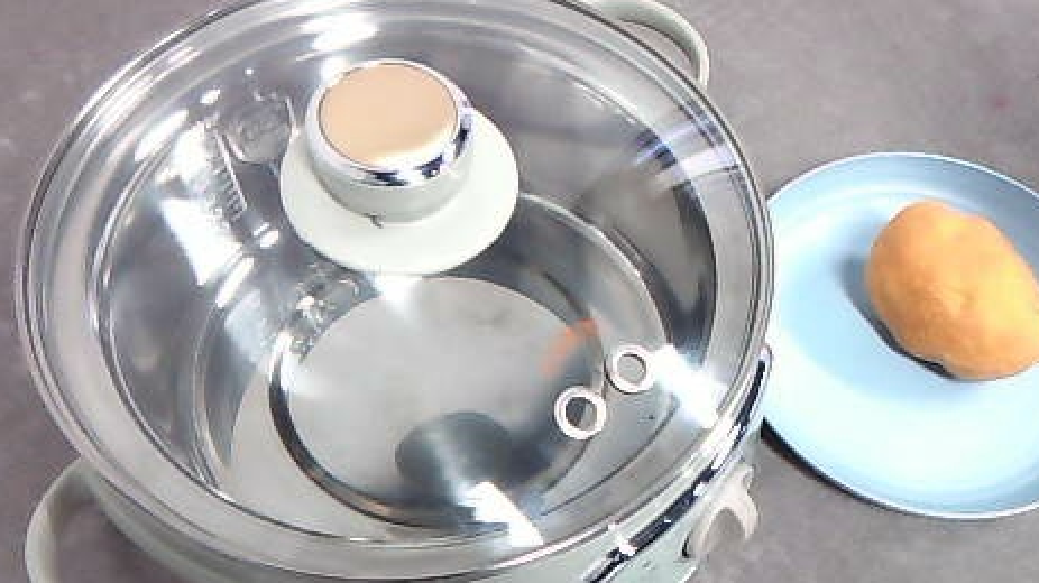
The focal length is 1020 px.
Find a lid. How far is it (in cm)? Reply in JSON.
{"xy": [396, 270], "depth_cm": 30.8}
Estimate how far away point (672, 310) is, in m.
0.396
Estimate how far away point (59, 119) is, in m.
0.522
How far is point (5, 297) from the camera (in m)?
0.478
